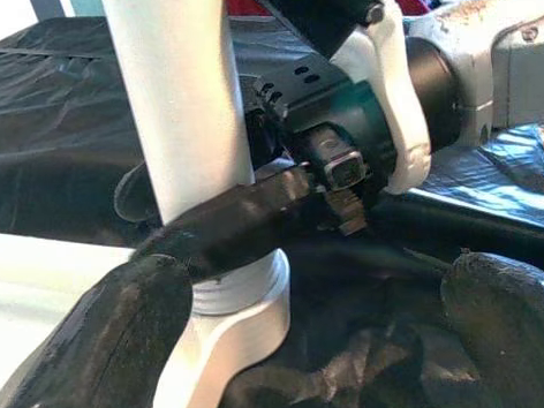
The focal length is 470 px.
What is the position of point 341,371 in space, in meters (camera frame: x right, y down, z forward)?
(0.029, 0.069, 0.190)

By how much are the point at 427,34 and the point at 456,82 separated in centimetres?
2.2

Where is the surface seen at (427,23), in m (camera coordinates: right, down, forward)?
(0.060, -0.070, 0.182)

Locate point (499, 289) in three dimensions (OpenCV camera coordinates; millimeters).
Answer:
(40, 15, 80)

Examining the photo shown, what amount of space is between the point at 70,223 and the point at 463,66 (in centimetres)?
23.1

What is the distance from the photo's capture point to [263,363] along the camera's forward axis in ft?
0.650

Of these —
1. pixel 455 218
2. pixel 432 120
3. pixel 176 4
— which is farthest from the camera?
pixel 455 218

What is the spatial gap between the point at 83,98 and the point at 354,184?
0.356 metres

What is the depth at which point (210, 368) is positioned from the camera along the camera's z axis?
0.570 ft

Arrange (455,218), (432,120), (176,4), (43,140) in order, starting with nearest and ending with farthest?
1. (176,4)
2. (432,120)
3. (455,218)
4. (43,140)

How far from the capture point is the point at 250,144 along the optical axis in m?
0.185

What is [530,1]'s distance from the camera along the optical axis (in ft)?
0.569

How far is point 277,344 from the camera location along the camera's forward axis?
0.202 meters

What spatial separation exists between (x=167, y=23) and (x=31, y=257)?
5.64 inches

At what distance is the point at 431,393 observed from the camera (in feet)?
0.582

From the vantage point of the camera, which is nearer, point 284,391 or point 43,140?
point 284,391

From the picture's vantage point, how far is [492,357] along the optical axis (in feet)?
0.275

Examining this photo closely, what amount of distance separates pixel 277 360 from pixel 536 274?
0.138m

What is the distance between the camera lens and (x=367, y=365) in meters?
0.191

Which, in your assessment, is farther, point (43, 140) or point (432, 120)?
point (43, 140)

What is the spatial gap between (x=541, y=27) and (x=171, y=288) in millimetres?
163

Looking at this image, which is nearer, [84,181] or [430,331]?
[430,331]

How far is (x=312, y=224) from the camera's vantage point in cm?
16.2
